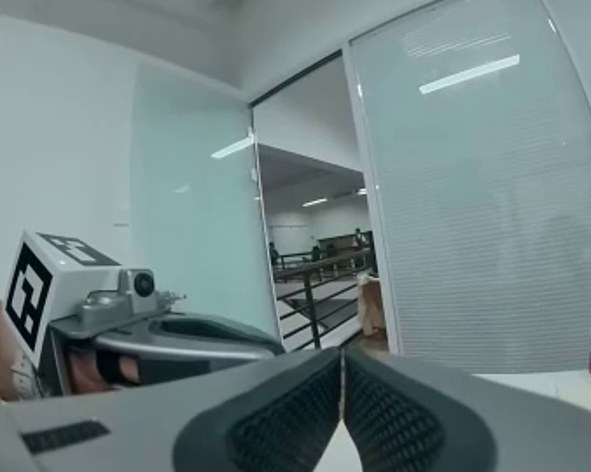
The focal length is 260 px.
Query: Depth of the spot at (465, 306) from the viewer? Round it. Answer in a sentence.
Result: Measured from the camera, the spot at (465, 306) is 1.1 meters away.
Query: What's the range from the camera to the spot at (191, 128)? Round it. Answer in a sentence.
Result: The depth of the spot at (191, 128) is 1.6 meters.
Query: What's the camera's distance to the spot at (177, 208)? Round it. Answer in a sentence.
Result: The depth of the spot at (177, 208) is 1.5 meters.
Query: Tell me the distance from the viewpoint to the spot at (126, 177). Round it. Answer in a sentence.
Result: The distance from the camera to the spot at (126, 177) is 1.3 meters.
Query: quick q: the spot at (250, 238) under 3 meters from the cam?
Result: Yes.
Query: Length of the straight line joining the spot at (534, 357) and the spot at (177, 208)? Round it. Reply in plain English.
Result: Straight-line distance, the spot at (534, 357) to the spot at (177, 208): 2.0 meters.
